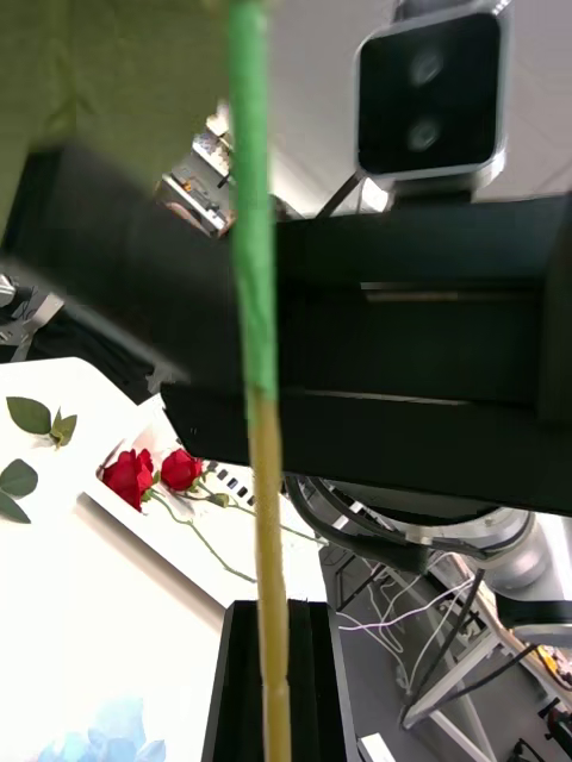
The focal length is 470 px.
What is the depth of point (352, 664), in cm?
243.3
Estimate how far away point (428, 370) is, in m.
0.093
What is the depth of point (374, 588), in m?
3.568
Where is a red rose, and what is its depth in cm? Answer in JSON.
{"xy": [179, 469], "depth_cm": 76.7}
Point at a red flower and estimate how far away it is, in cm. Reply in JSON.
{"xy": [130, 478], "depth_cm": 61.8}
